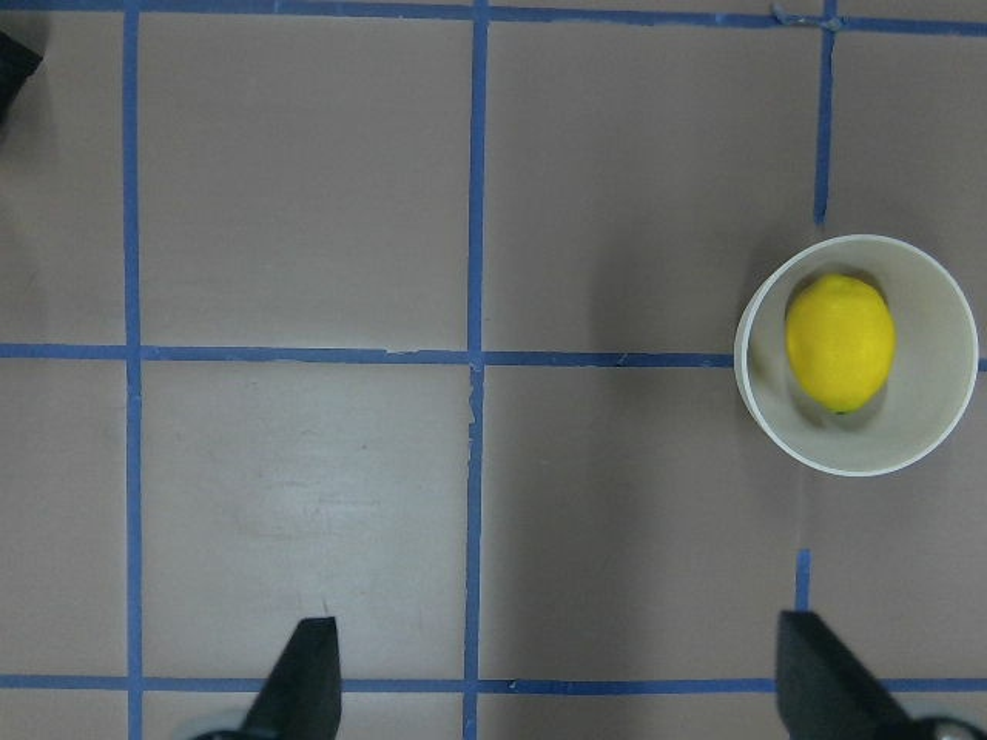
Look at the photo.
claw alignment to the yellow lemon (mm)	right: 202, up: 54
forward gap from the gripper tips along the approach axis to the yellow lemon (mm)	305
